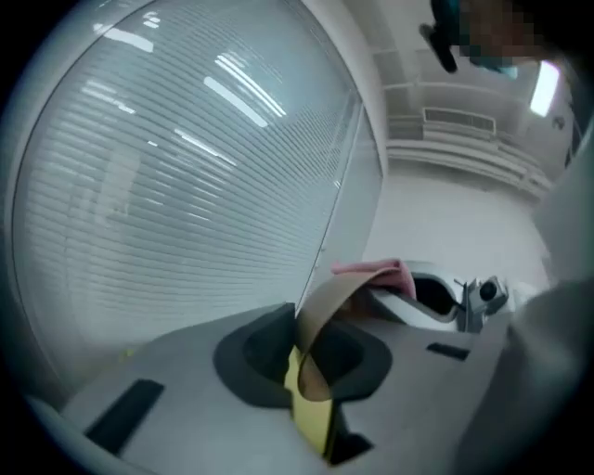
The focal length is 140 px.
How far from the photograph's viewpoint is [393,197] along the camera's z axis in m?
1.487

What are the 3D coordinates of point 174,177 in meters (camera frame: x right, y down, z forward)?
(-0.268, -0.127, 0.232)

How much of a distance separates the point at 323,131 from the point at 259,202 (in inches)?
18.31

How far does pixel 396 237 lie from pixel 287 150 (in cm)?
150.2

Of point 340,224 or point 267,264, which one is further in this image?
point 340,224

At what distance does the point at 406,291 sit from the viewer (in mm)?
89

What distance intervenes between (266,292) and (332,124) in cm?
85.1

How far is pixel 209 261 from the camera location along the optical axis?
0.342 m

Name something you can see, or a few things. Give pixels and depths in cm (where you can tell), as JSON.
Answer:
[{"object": "cloth", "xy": [400, 273], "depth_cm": 8.7}, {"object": "tan band", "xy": [319, 321]}]

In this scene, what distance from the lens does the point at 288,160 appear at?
17.95 inches

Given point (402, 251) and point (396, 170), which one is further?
point (396, 170)

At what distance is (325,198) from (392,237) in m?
1.179

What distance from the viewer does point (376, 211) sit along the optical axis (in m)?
1.541

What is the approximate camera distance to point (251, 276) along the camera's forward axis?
46.6 centimetres

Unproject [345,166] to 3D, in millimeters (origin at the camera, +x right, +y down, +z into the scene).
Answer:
(278, -412, 755)

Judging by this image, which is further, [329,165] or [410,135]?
[410,135]

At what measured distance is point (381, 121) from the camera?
1137 mm

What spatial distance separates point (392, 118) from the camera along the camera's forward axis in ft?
4.330
